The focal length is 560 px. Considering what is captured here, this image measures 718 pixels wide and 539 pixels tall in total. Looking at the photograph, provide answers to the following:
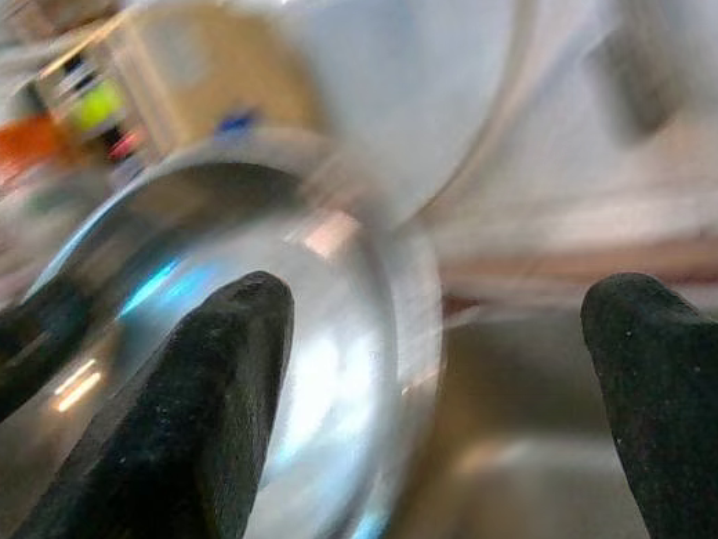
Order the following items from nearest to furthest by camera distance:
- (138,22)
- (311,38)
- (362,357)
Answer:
(362,357) < (138,22) < (311,38)

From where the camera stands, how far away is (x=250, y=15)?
1.509 feet

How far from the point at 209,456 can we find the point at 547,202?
44.3 centimetres

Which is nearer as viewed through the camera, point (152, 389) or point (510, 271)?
point (152, 389)

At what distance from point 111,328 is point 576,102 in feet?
1.18

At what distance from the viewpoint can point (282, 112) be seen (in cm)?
47.6

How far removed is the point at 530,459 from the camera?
17.86 inches

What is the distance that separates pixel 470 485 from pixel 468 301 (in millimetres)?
152

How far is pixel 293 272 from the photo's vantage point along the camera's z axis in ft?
0.61

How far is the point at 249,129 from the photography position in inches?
16.25

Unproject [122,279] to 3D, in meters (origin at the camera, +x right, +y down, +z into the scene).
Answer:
(-0.090, 0.004, 0.215)

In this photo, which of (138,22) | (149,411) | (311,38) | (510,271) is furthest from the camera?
(311,38)

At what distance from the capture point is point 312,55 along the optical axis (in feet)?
1.75

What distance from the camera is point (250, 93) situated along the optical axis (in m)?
0.45

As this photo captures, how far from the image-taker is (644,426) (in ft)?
0.25

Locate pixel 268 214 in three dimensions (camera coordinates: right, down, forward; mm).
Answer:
(-31, -19, 195)

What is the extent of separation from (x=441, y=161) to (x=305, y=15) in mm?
186

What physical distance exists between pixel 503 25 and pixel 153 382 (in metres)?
0.43

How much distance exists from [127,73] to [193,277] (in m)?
0.27

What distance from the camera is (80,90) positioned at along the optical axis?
45.1cm

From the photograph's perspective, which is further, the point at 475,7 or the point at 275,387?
the point at 475,7

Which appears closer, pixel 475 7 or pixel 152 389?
pixel 152 389

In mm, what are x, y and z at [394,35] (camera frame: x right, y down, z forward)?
(31, -202, 475)
